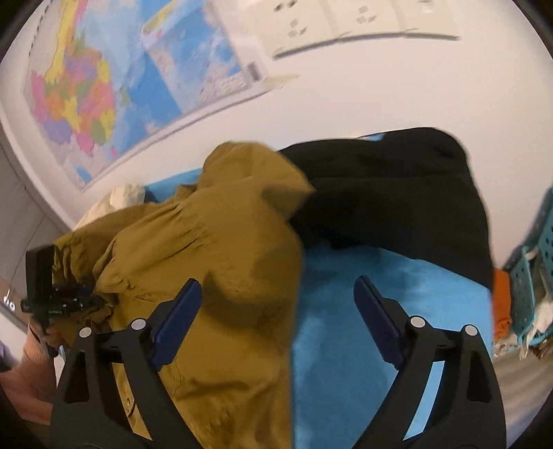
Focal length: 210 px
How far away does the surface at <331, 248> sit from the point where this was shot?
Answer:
It's 21 centimetres away.
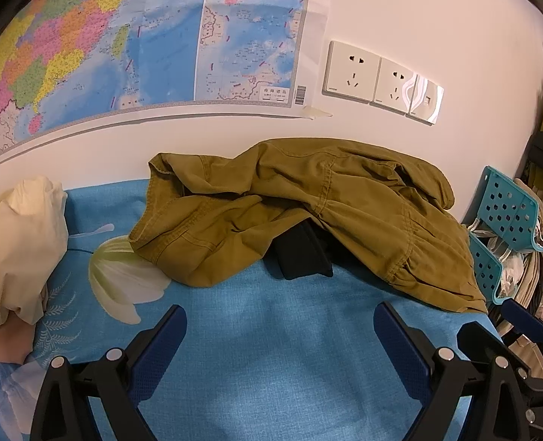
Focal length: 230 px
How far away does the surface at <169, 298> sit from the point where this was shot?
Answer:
It's 22 centimetres away.
